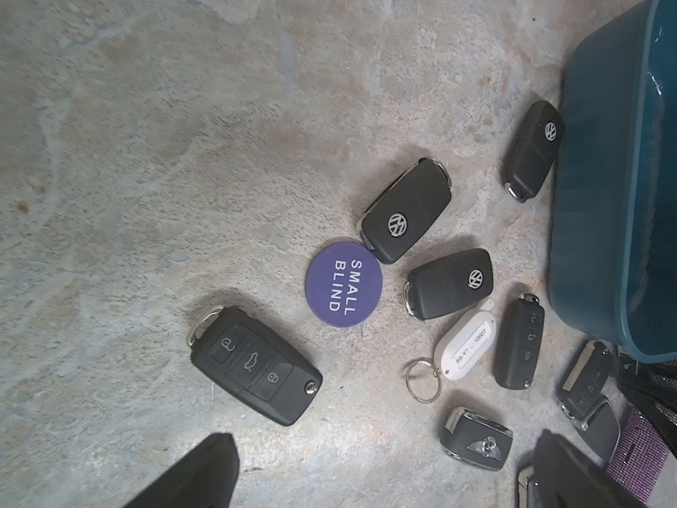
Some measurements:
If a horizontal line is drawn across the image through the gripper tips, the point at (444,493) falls below it.
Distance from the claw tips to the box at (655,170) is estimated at 38.1 centimetres.
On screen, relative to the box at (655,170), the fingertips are lower.
